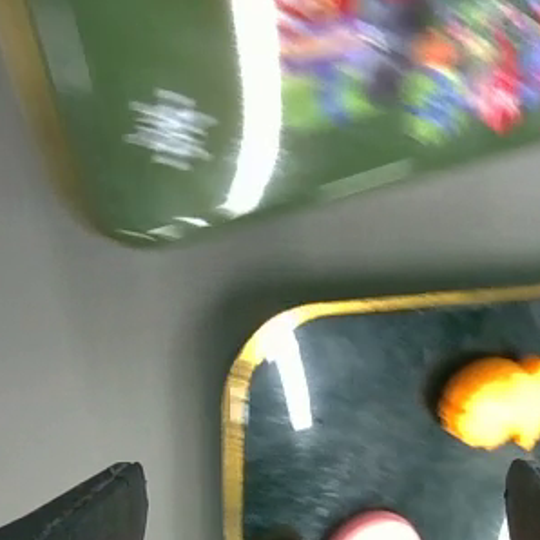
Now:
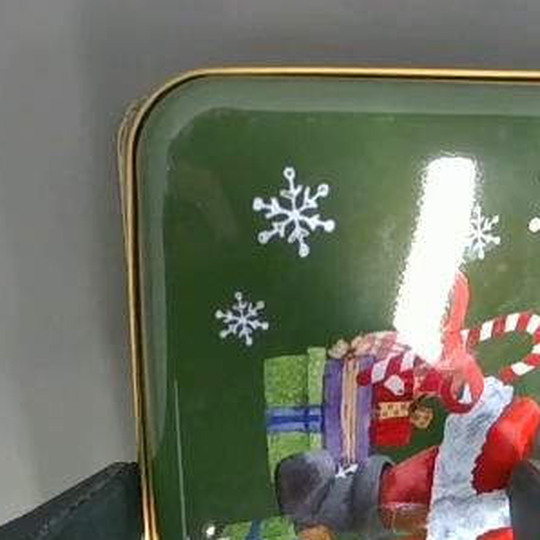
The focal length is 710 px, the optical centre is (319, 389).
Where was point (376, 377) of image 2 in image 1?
out of view
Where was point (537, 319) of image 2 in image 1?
out of view
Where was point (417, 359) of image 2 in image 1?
out of view
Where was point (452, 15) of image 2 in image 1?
out of view
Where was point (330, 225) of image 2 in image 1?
out of view
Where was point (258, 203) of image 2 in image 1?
out of view
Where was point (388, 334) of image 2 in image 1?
out of view
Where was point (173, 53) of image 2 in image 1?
out of view
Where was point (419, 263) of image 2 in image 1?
out of view
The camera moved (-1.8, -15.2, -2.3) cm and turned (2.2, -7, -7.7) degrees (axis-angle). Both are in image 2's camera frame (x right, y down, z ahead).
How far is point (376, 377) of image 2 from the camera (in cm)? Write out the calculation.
In image 1: out of view, so can't triangulate
Depth by eye ~ 12.9 cm
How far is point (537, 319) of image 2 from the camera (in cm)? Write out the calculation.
In image 1: out of view, so can't triangulate
Depth by eye ~ 13.4 cm
